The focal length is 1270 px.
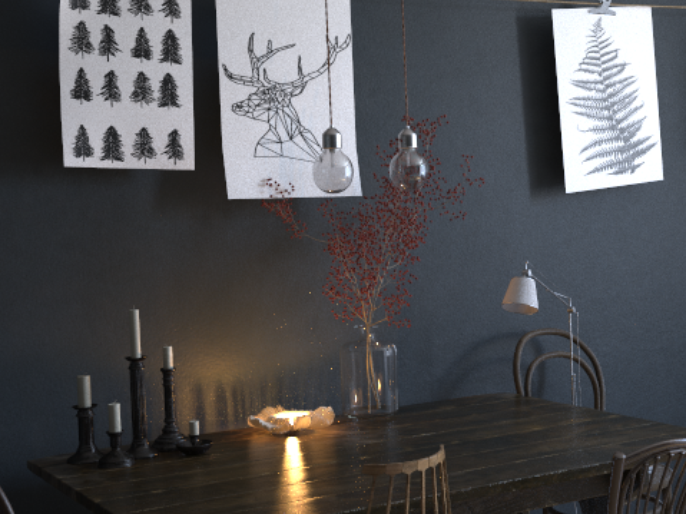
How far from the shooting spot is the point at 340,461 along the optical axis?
11.0ft

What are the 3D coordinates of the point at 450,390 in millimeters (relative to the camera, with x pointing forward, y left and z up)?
(4417, -375, -464)

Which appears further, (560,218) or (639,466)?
(560,218)

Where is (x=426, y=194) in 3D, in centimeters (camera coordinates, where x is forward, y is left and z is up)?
(435, -29, 22)

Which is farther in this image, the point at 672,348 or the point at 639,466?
the point at 672,348

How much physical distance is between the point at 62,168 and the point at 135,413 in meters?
0.76

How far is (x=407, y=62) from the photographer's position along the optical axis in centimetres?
431

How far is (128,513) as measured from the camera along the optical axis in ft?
9.64

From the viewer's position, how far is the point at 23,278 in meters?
3.76

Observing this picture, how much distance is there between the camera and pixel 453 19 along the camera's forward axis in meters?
4.39

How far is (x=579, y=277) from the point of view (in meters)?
4.66

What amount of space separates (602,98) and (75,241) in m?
1.96

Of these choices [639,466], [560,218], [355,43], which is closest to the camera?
[639,466]

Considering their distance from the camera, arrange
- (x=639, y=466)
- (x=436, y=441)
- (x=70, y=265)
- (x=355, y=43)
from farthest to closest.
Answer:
(x=355, y=43), (x=70, y=265), (x=436, y=441), (x=639, y=466)

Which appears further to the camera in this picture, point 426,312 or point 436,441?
point 426,312

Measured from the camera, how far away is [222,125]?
3914mm

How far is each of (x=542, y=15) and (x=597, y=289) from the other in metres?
1.04

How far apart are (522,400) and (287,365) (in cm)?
78

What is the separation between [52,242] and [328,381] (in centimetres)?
100

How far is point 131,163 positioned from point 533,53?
61.9 inches

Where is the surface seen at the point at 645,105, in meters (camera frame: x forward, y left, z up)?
(4.67, -1.13, 0.57)

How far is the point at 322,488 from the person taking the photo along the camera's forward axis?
10.0 ft

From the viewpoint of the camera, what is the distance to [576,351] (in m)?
4.67
